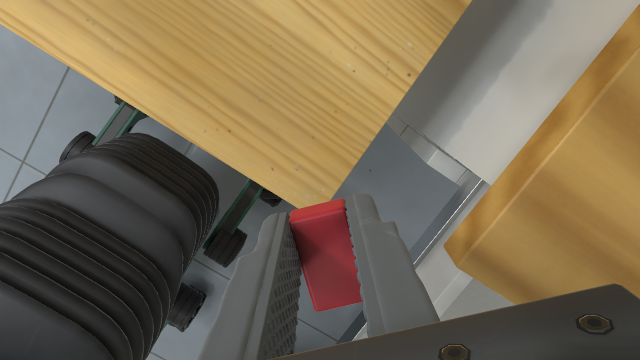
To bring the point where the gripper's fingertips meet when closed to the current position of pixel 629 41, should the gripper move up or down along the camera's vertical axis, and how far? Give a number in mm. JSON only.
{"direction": "up", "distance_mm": 93}

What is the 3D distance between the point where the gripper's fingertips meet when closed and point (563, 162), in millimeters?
138

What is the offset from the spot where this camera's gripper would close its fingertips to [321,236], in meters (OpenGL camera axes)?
(-0.001, -0.002, 0.010)

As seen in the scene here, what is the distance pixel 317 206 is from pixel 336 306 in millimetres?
44

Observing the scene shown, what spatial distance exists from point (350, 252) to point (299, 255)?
0.070ft

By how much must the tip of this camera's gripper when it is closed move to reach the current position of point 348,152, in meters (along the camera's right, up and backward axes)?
(0.024, 0.046, -0.193)

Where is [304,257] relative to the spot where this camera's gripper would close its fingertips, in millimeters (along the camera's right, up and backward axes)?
(-8, -11, 7)

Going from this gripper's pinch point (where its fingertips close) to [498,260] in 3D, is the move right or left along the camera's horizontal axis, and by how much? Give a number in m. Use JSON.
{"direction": "right", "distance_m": 0.101}

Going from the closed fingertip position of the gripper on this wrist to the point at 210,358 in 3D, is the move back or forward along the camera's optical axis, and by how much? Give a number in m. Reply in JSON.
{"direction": "back", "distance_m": 0.089}

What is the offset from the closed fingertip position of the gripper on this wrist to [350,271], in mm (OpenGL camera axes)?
(12, -17, 5)

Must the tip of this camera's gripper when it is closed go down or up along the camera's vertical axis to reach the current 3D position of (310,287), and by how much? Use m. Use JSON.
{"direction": "down", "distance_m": 0.025}

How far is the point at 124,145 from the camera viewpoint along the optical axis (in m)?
0.683

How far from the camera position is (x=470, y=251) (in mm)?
241

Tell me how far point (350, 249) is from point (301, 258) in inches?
0.82

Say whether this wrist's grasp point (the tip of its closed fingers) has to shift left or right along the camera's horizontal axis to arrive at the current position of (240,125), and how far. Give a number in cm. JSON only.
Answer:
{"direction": "left", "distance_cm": 7.1}

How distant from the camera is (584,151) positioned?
225 millimetres

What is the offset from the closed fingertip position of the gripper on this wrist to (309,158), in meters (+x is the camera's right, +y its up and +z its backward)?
(-0.011, 0.040, -0.195)

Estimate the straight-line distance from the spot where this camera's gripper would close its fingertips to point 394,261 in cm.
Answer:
7.1

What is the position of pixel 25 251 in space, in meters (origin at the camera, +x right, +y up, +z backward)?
(-0.332, -0.081, -0.479)

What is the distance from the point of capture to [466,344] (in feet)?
0.213
